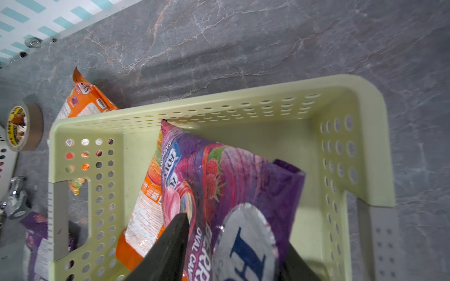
Ignoring sideways offset, the pale yellow-green basket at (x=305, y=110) is ahead of the fingertips along the tool axis by 2.8 inches.
The side of the gripper that the pale yellow-green basket is on is the right.
From the current fingertip position, the purple bag at (x=236, y=193) is reached by moving 0.2 inches right, 1.4 inches up and 0.4 inches back.
Seen from the wrist camera, the pale yellow-green basket sits off the gripper axis vertically, at 1.8 inches up.
